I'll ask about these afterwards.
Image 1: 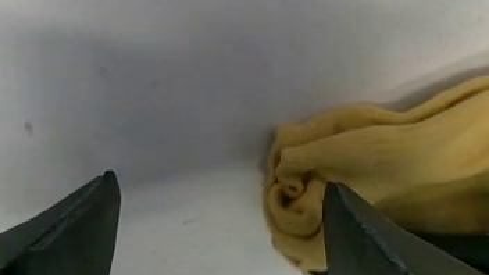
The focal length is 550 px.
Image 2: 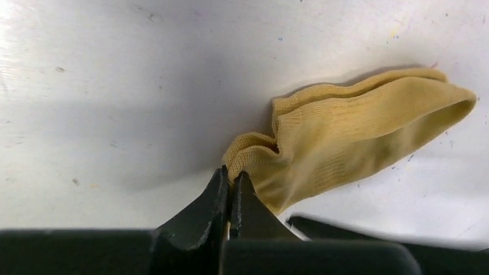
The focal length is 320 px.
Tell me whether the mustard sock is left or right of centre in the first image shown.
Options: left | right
right
